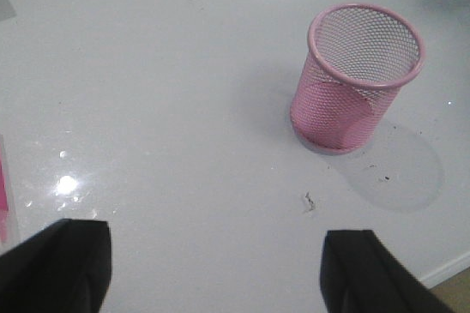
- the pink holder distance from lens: 36 centimeters
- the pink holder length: 12 centimeters
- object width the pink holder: 8 centimeters
